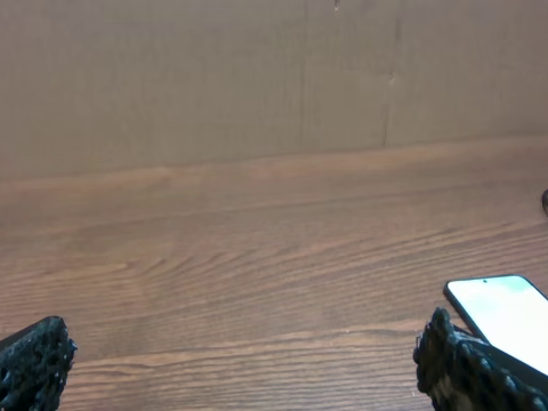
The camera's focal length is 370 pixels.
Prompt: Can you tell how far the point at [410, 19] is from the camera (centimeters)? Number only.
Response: 57.1

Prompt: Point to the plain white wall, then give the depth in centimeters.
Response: Plain white wall not visible.

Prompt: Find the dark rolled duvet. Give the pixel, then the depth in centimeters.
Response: No dark rolled duvet visible.

